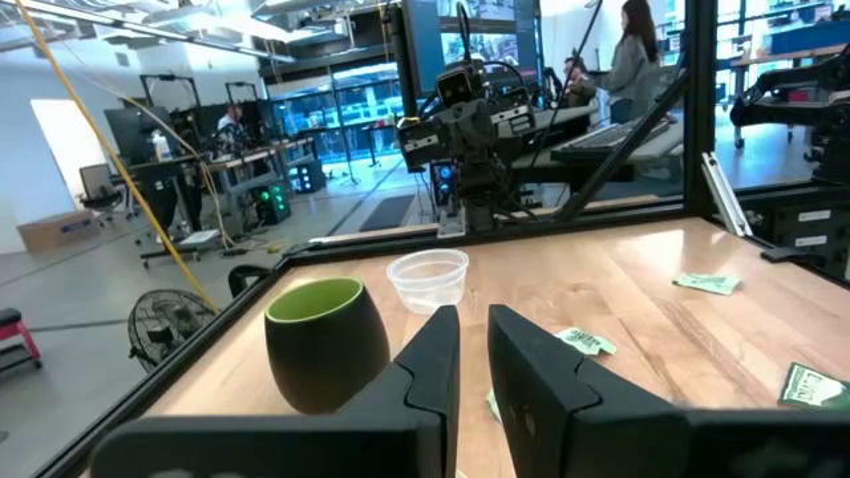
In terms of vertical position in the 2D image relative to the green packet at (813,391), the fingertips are further up.
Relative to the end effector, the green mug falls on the left.
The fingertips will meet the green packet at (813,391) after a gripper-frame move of 27 centimetres right, 15 centimetres down and 16 centimetres forward.
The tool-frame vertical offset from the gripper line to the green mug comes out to 12 centimetres down.
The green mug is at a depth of 33 centimetres.
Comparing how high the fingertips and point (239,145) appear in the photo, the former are lower.
